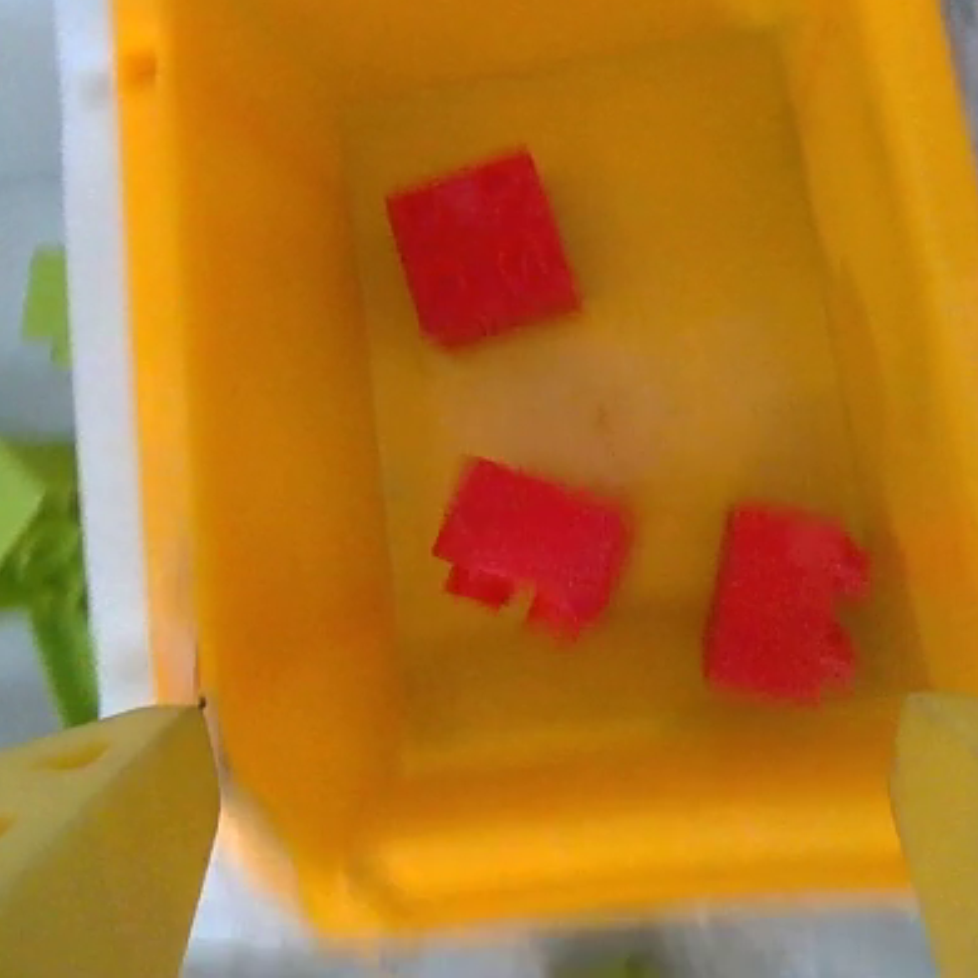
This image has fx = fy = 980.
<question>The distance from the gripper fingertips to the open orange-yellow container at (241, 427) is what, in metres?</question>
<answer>0.081 metres</answer>
